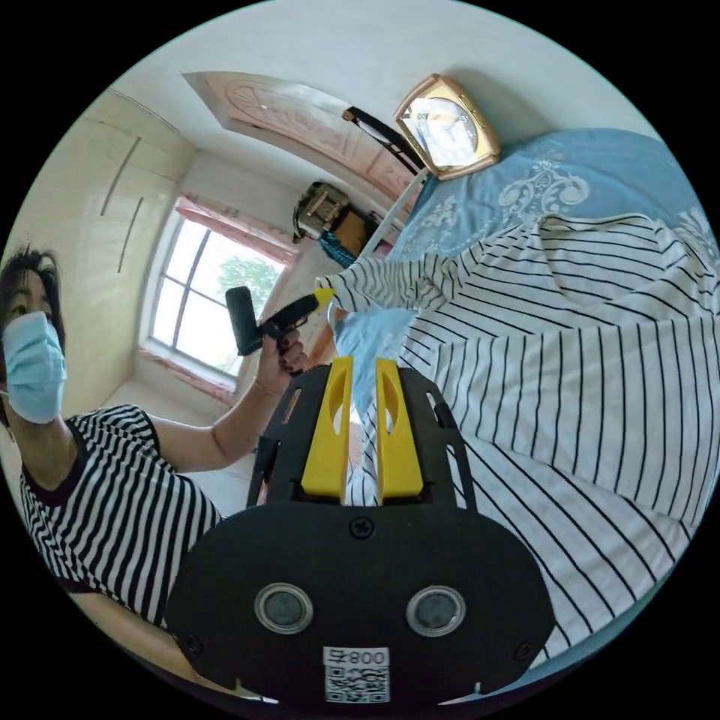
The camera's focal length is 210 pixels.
Now find how far the spot at pixel column 409, row 331 is from the spot at pixel column 360, row 190. I need it in cm. Answer in a sentence.
Measured point to point, the spot at pixel column 360, row 190 and the spot at pixel column 409, row 331 are 225.4 centimetres apart.
Let me check the distance from the spot at pixel column 409, row 322 to the spot at pixel column 507, row 383. I need it in cm. Answer in a sentence.
The estimated distance from the spot at pixel column 507, row 383 to the spot at pixel column 409, row 322 is 38.7 centimetres.
Which is closer: the spot at pixel column 360, row 190, the spot at pixel column 199, row 419? Answer in a sentence.
Comparing the spot at pixel column 360, row 190 with the spot at pixel column 199, row 419, the nearer to the camera is the spot at pixel column 360, row 190.
In terms of distance to the camera, which is greater: the spot at pixel column 409, row 331 or the spot at pixel column 472, row 346? Answer in a sentence.
From the camera's viewpoint, the farther of the spot at pixel column 409, row 331 and the spot at pixel column 472, row 346 is the spot at pixel column 409, row 331.
How long would a straight line from the spot at pixel column 326, row 202 to the spot at pixel column 199, row 419 be, in cm? Answer in a sentence.
A straight line from the spot at pixel column 326, row 202 to the spot at pixel column 199, row 419 would be 472.2 centimetres long.
